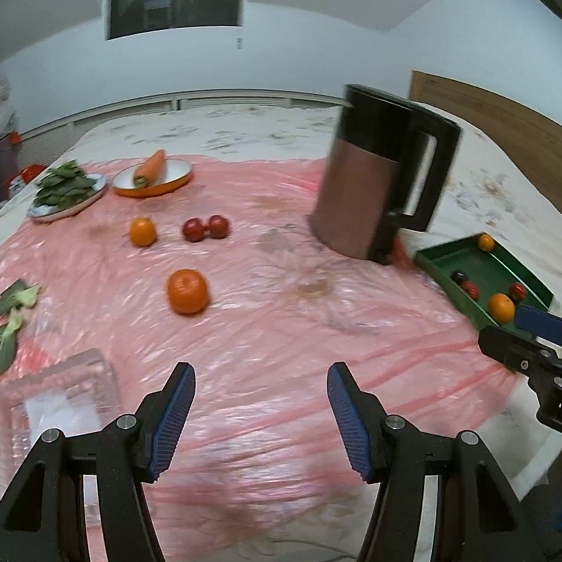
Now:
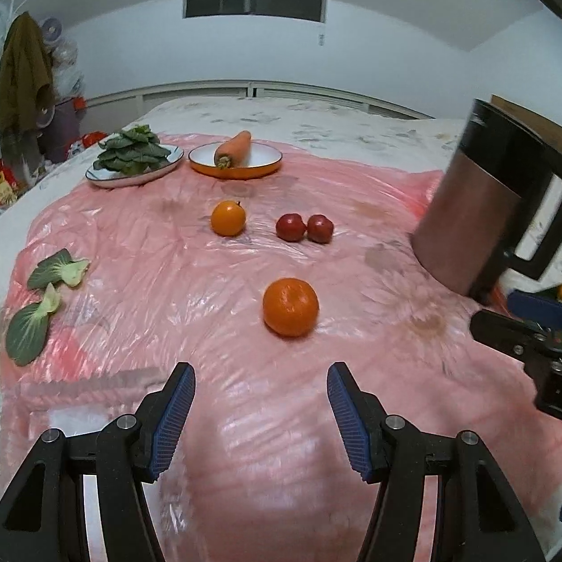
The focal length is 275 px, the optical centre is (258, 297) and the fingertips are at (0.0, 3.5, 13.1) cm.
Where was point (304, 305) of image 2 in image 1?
[195, 287]
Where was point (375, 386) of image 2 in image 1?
[254, 339]
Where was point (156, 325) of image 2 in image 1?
[93, 323]
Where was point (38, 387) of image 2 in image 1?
[13, 383]
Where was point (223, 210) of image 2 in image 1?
[136, 226]
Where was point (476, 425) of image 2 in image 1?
[363, 366]
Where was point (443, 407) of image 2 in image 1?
[321, 351]
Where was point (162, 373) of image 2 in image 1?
[101, 354]
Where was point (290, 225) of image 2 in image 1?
[191, 229]
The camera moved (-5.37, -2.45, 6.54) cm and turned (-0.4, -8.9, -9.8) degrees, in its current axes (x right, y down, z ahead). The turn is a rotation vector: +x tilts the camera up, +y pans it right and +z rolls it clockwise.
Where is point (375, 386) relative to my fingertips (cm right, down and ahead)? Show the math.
In image 1: (254, 339)
Lens distortion: too large to triangulate
Depth ≈ 18.0 cm
Right of the camera ≈ 8.5 cm
Down from the camera ≈ 6.5 cm
From the fingertips = (right, down, depth) - fingertips = (8.5, 6.5, 18.0) - (0.0, 3.5, 13.1) = (8.5, 3.0, 4.9) cm
Would closing now pinch that exact spot? no
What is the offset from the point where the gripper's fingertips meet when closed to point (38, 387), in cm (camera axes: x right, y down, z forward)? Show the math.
In image 1: (13, 383)
Lens distortion: too large to triangulate
Depth ≈ 15.0 cm
Right of the camera ≈ -16.7 cm
Down from the camera ≈ 6.8 cm
From the fingertips = (right, down, depth) - fingertips = (-16.7, 6.8, 15.0) - (0.0, 3.5, 13.1) = (-16.7, 3.3, 1.9) cm
Would closing now pinch that exact spot? no
